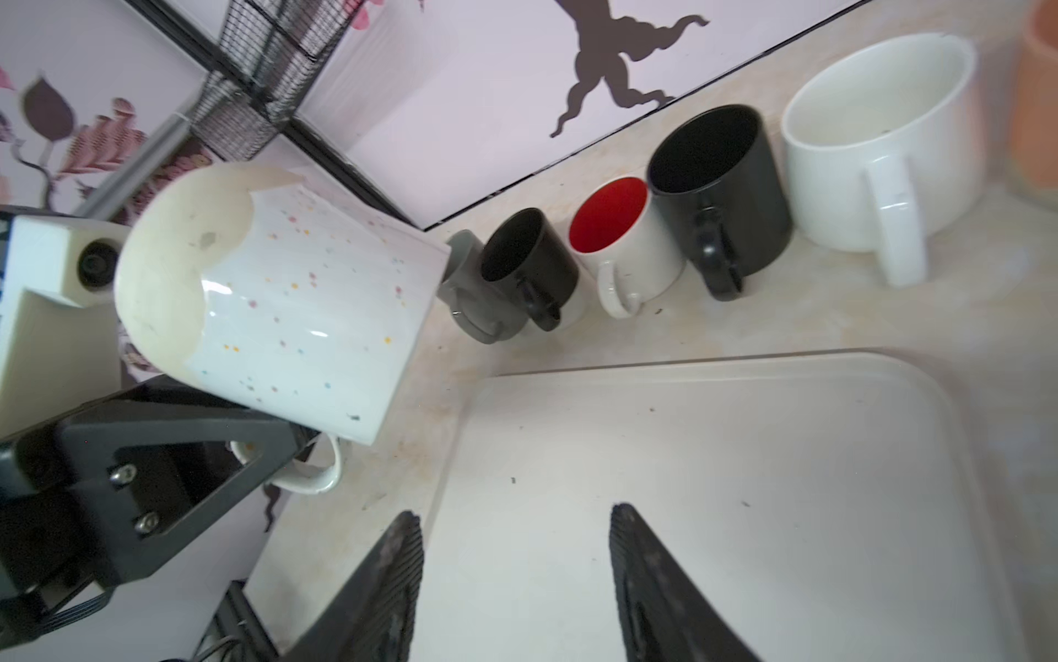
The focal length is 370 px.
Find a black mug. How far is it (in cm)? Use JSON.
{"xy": [696, 201], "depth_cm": 25.2}
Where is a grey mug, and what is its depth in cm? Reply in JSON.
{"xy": [486, 315], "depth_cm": 41.8}
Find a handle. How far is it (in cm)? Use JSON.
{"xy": [901, 238], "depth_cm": 19.0}
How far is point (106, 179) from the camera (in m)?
0.58
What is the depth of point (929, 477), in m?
0.18
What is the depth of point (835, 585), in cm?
18.3
